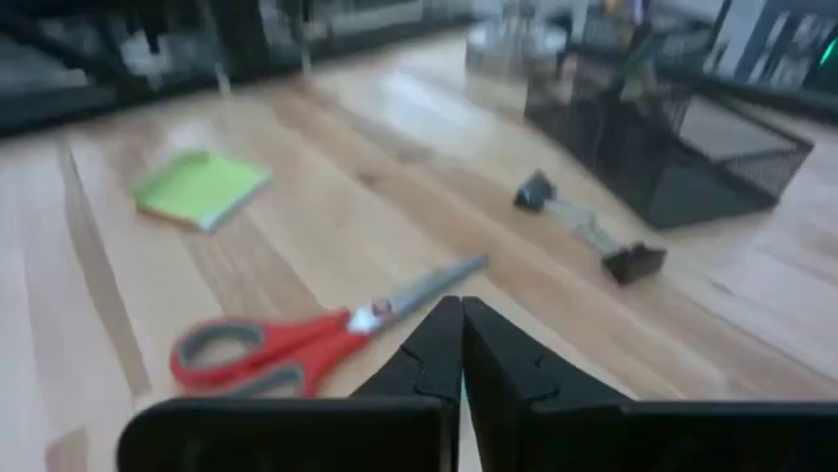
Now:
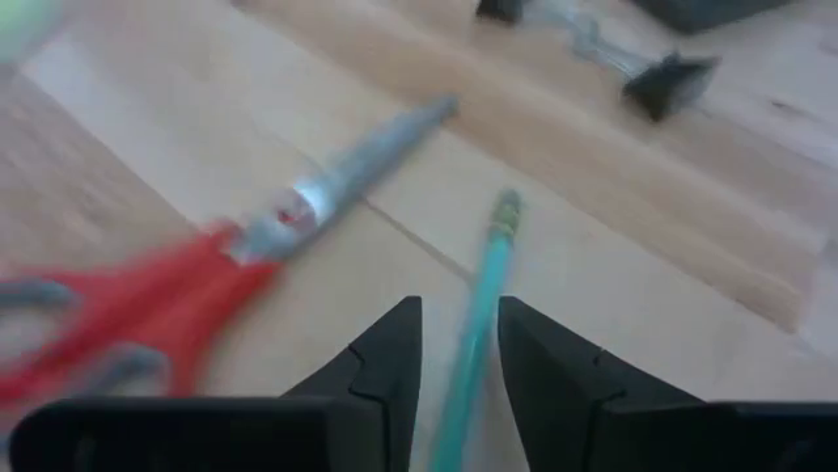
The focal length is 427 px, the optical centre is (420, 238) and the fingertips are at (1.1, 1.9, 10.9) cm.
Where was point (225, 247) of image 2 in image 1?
[343, 321]
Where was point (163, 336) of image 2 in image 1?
[305, 362]
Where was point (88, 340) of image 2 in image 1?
[267, 357]
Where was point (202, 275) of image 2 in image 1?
[329, 333]
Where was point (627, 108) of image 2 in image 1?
[603, 274]
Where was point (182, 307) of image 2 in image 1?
[317, 349]
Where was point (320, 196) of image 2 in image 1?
[398, 302]
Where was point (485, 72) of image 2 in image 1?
[513, 242]
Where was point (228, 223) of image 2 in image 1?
[345, 309]
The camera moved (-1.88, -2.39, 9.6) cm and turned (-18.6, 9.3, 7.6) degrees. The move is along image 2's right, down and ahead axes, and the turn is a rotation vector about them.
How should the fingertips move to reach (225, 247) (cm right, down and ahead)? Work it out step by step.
In image 1: (343, 321)
Lens distortion: small
Without the rotation = (343, 321) rotated by (18.6, -9.3, -7.6) degrees = (273, 196)
Shift in y = 196 - 247 = -51 px
Pixels from centre = 196 - 238 = -42 px
Depth = (focal length * move down - pixels from centre * move ahead) / shift = (427 * (-2.39) - (-42) * 9.6) / (-51) = (-1020.53 - (-403.2)) / (-51) = -617.33 / (-51) = 12.1 cm
Right of the camera = (x - centre x) * depth / focal length = (225 - 420) * 12.1 / 427 = -5.5 cm
Down from the camera = (y - centre y) * depth / focal length = (247 - 238) * 12.1 / 427 = 0.3 cm
Offset = (right, down, depth) - fingertips = (-5.5, 0.3, 12.1) - (1.1, 1.9, 10.9) = (-6.6, -1.6, 1.2) cm
Would the fingertips close on that exact spot? no
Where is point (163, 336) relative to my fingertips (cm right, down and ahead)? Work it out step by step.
In image 1: (305, 362)
Lens distortion: small
Without the rotation = (305, 362) rotated by (18.6, -9.3, -7.6) degrees = (242, 242)
Shift in y = 242 - 336 = -94 px
Pixels from centre = 242 - 238 = 4 px
Depth = (focal length * move down - pixels from centre * move ahead) / shift = (427 * (-2.39) - 4 * 9.6) / (-94) = (-1020.53 - 38.4) / (-94) = -1058.93 / (-94) = 11.3 cm
Right of the camera = (x - centre x) * depth / focal length = (163 - 420) * 11.3 / 427 = -6.8 cm
Down from the camera = (y - centre y) * depth / focal length = (336 - 238) * 11.3 / 427 = 2.6 cm
Offset = (right, down, depth) - fingertips = (-6.8, 2.6, 11.3) - (1.1, 1.9, 10.9) = (-7.9, 0.7, 0.4) cm
Would the fingertips close on that exact spot? no
